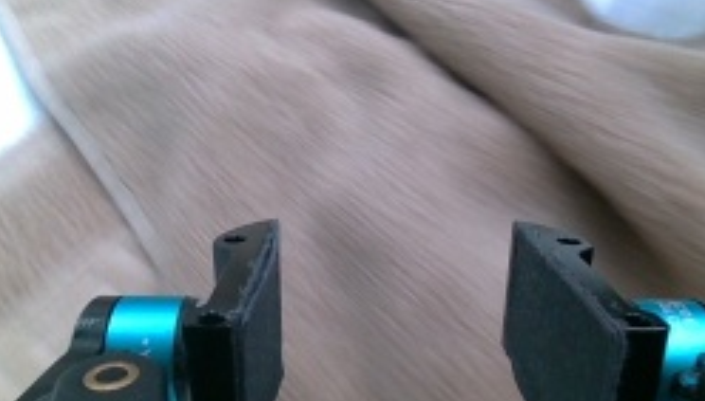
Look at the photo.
distant one of the spot at pixel (12, 317), the spot at pixel (348, 55) = spot at pixel (348, 55)
the spot at pixel (416, 49) observed depth (mm) = 257
depth of the spot at pixel (601, 55) (mm) = 236
